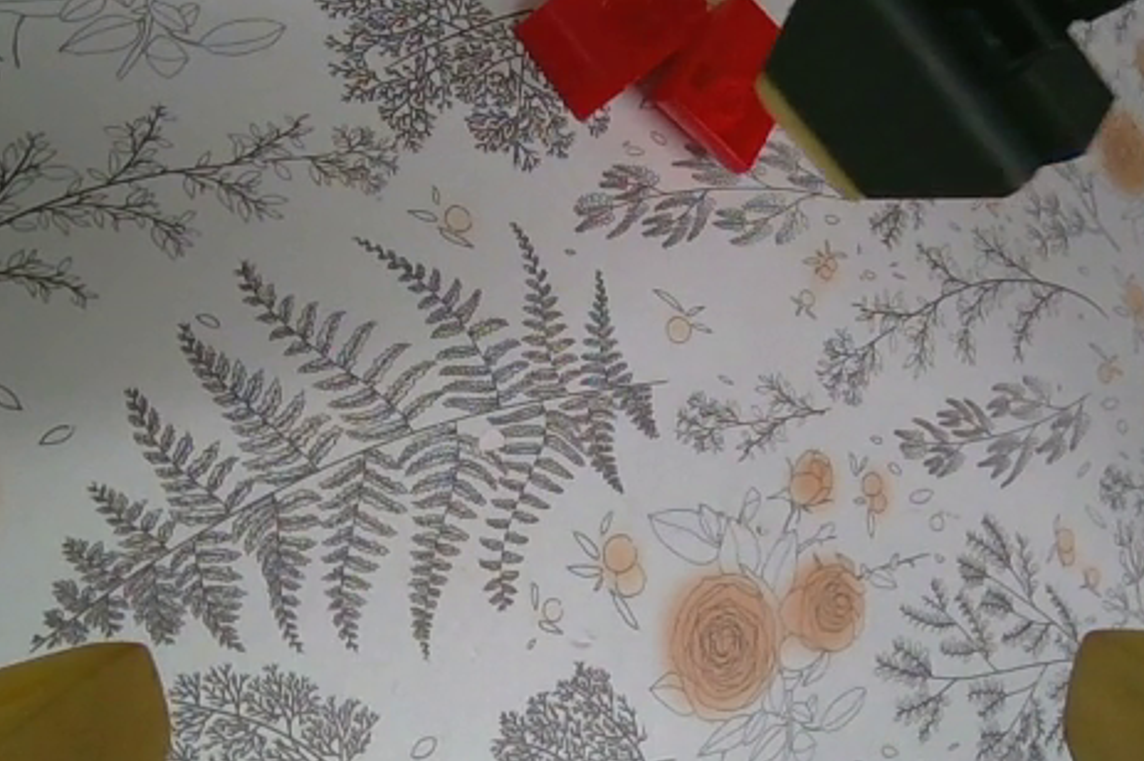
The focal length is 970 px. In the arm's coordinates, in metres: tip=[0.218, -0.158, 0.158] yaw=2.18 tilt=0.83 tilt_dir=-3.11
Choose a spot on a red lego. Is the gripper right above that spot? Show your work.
Red lego: pixel (596, 40)
Spot straight below the gripper: (280, 600)
Gap right in the picture ≈ 0.072 m
Gap up in the picture ≈ 0.147 m
Picture right, in the arm's axes = (cos(yaw), sin(yaw)) = (cos(2.18), sin(2.18)) = (-0.572, 0.820)
Picture up, in the arm's axes = (-sin(yaw), cos(yaw)) = (-0.820, -0.572)
Move = gap right · picture right + gap up · picture up = 0.072 · (-0.572, 0.820) + 0.147 · (-0.820, -0.572) = (-0.162, -0.025) m
Target = tip + move = (0.218, -0.158) + (-0.162, -0.025) = (0.056, -0.183) m
Length of the move = √((-0.162)² + (-0.025)²) = 0.164 m
Lined up (within 0.02 m)? 0.164 ≥ 0.02, so no
